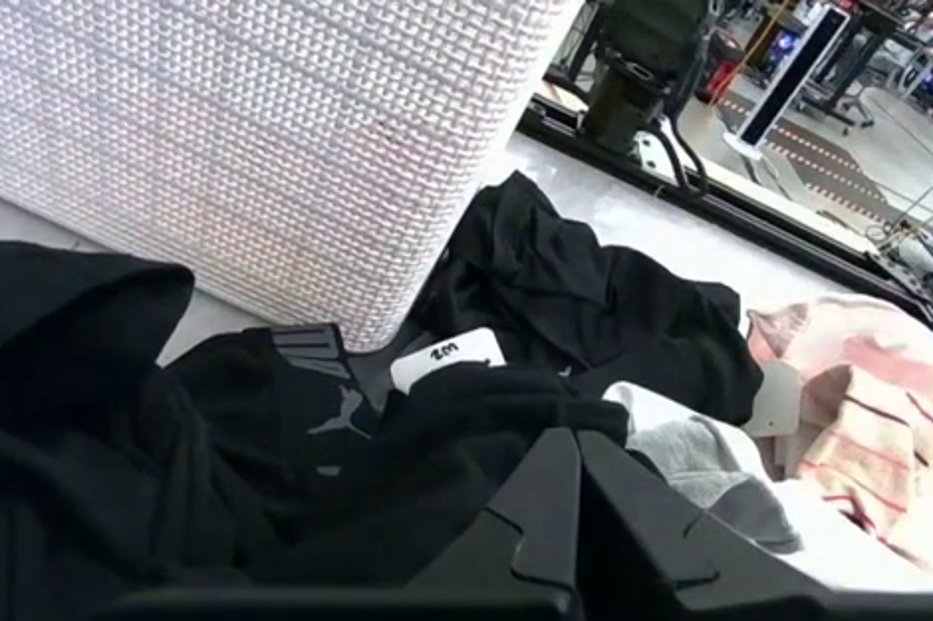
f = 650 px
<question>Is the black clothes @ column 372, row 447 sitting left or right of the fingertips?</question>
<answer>Left</answer>
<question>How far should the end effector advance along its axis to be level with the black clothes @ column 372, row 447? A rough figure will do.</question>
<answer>9 centimeters</answer>
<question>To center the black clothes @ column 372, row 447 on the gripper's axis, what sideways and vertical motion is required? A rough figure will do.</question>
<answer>Left by 5 centimeters and down by 4 centimeters</answer>
